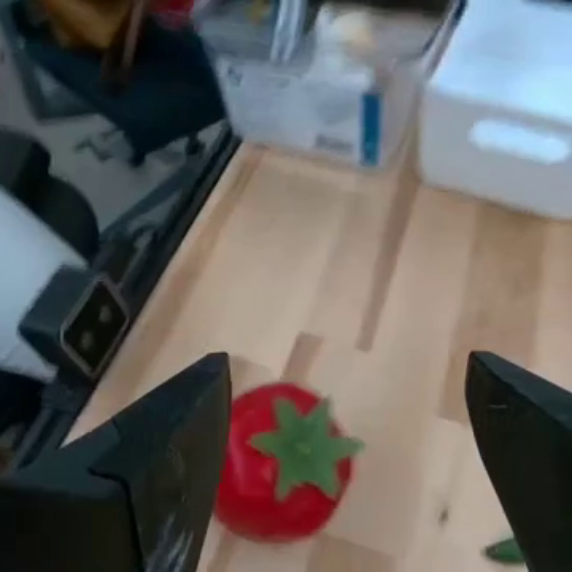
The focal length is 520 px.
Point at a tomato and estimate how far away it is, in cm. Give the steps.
Pixel: (286, 474)
Opposite edges: (277, 541), (303, 389)
Size in the image = √((303 − 277)² + (541 − 389)²) = 154 px
True size ≈ 6.2 cm
Distance from the camera = focal length × true size / size in the image = 520 × 6.2 / 154 = 20.9 cm
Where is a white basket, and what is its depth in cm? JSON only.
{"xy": [547, 88], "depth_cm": 43.5}
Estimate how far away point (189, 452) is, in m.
0.079
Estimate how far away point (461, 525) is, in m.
0.246
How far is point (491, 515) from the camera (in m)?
0.248
